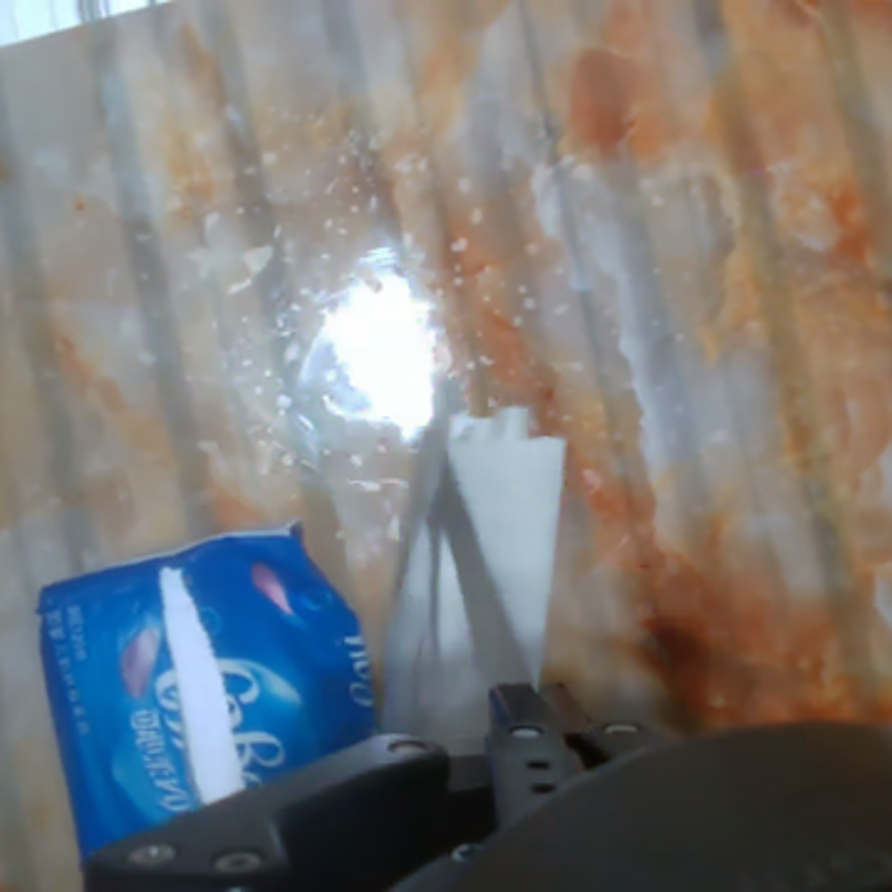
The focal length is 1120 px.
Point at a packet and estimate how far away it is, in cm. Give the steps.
Pixel: (167, 742)
Opposite edges: (54, 724), (359, 636)
Apparent size = sqrt((359 - 54)^2 + (724 - 636)^2) = 317 px
True size ≈ 10.5 cm
Depth = focal length * true size / apparent size = 1120 * 10.5 / 317 = 37.1 cm
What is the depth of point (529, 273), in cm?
42.3
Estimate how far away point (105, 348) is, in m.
0.424
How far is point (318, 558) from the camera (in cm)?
41.9
